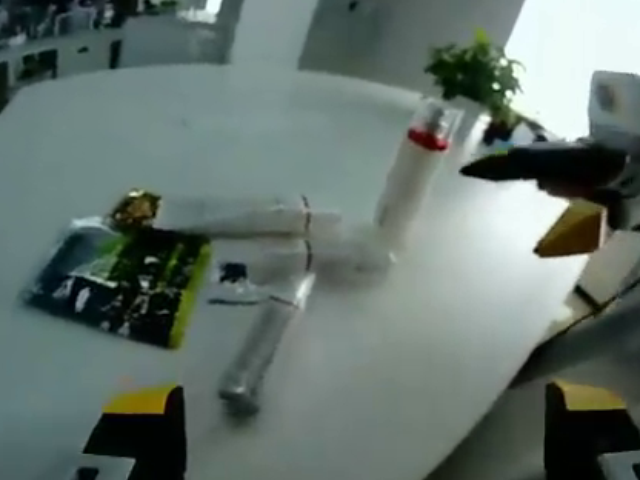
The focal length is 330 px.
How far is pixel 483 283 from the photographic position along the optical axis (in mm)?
344

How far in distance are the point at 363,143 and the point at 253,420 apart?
54.2 cm

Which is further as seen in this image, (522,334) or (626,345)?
(522,334)

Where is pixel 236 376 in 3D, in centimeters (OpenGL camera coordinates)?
(-5.0, -7.8, -17.3)

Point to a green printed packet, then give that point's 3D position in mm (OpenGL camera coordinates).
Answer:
(120,282), at (-164, -33, -229)

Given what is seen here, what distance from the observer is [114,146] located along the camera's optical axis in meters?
0.40

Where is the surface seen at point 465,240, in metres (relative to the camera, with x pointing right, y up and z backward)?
(0.197, 0.000, -0.413)

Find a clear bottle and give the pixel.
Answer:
(262, 356)

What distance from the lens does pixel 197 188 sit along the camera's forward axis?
36.2 cm

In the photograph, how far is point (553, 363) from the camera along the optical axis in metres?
0.26

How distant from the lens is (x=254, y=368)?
0.18 meters

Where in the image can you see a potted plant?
(477, 71)

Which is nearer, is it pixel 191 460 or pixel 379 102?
pixel 191 460

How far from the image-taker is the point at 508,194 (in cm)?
63.2

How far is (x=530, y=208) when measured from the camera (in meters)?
0.61

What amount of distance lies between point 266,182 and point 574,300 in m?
2.16

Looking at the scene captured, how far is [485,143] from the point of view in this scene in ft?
3.23

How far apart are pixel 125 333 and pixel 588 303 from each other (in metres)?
2.46

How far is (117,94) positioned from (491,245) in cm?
79.7

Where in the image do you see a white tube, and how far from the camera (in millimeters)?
[239,217], 306 millimeters

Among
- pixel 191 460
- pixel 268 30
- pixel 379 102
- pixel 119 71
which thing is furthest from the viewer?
pixel 268 30
